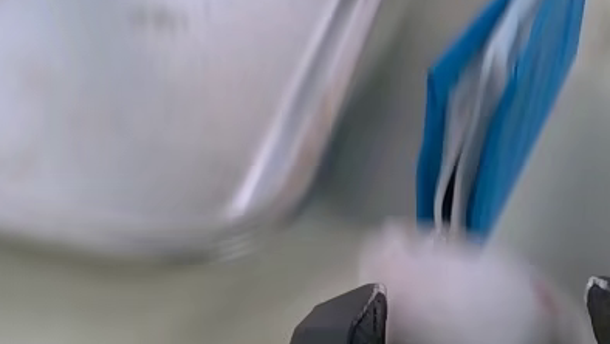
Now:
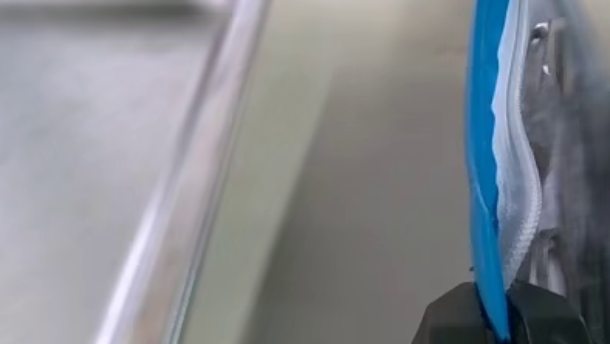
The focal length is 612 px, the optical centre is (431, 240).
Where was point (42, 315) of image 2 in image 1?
[238, 105]
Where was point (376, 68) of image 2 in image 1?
[464, 21]
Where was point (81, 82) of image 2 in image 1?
out of view
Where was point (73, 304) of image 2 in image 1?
[258, 104]
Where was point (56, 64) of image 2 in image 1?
out of view
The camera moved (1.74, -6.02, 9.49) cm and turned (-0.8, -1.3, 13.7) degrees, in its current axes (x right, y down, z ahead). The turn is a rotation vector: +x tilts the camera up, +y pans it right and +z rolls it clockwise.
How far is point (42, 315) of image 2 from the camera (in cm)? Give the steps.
In image 1: (238, 105)
Lens distortion: small
Without the rotation = (238, 105) rotated by (0.8, 1.3, -13.7) degrees = (225, 145)
Disparity in x = 225 − 42 = 183 px
Pixels from centre = 225 − 431 = -206 px
Depth = (focal length × move right − pixels from centre × move ahead) ÷ disparity = (612 × 1.74 − (-206) × 9.49) ÷ 183 = (1064.88 − (-1954.94)) ÷ 183 = 3019.82 ÷ 183 = 16.5 cm
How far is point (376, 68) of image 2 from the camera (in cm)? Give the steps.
In image 1: (464, 21)
Lens distortion: small
Without the rotation = (464, 21) rotated by (0.8, 1.3, -13.7) degrees = (424, 8)
Disparity in y = 8 − 68 = -60 px
Pixels from centre = 8 − 240 = -232 px
Depth = (focal length × move down − pixels from centre × move ahead) ÷ disparity = (612 × (-6.02) − (-232) × 9.49) ÷ (-60) = (-3684.24 − (-2201.68)) ÷ (-60) = -1482.56 ÷ (-60) = 24.7 cm
